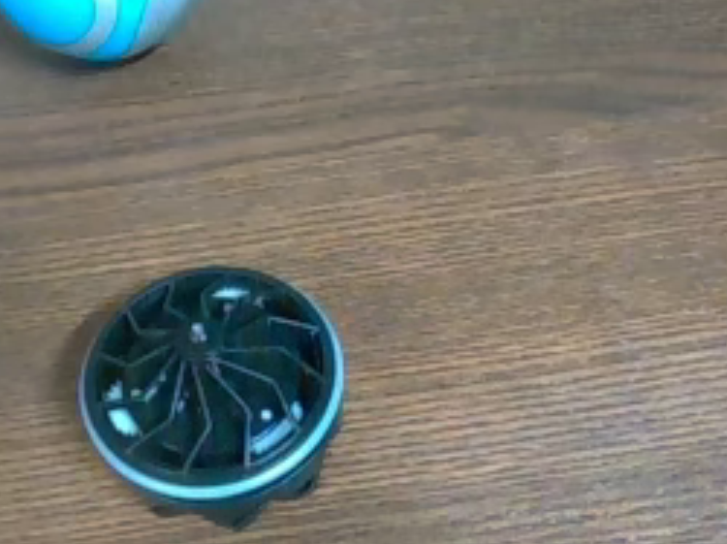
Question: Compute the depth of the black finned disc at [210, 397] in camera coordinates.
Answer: I'd estimate 18.4 centimeters.

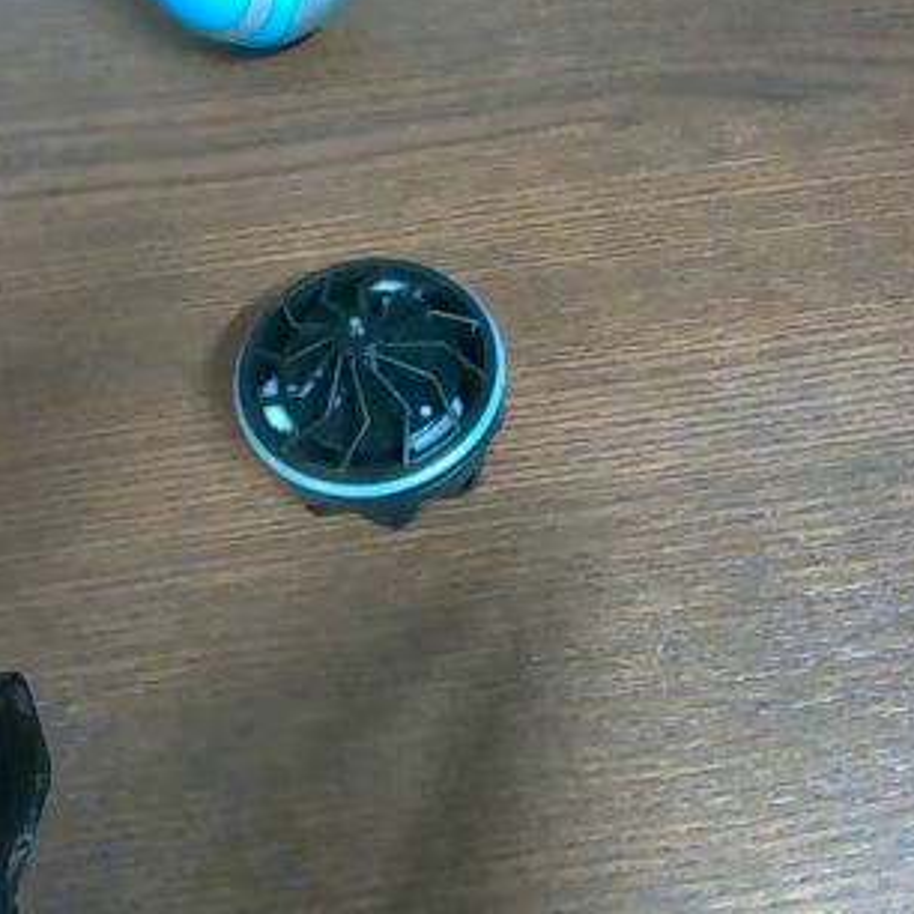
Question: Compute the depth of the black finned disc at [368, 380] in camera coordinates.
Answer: I'd estimate 18.5 centimeters.

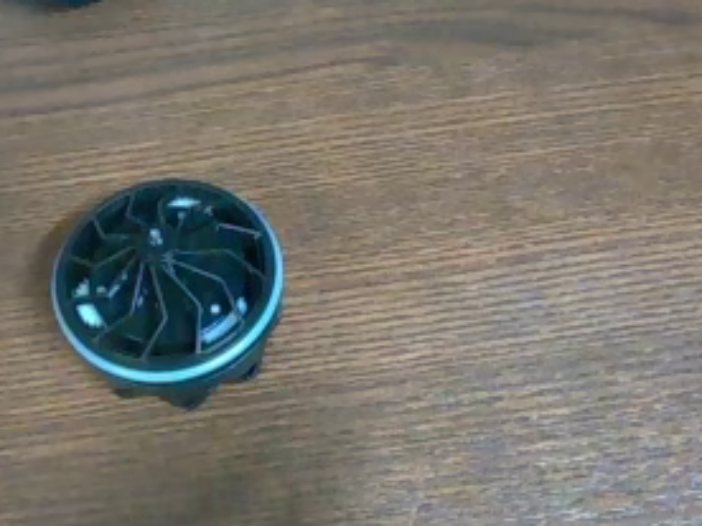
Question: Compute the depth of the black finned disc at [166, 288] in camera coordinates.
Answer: I'd estimate 18.5 centimeters.

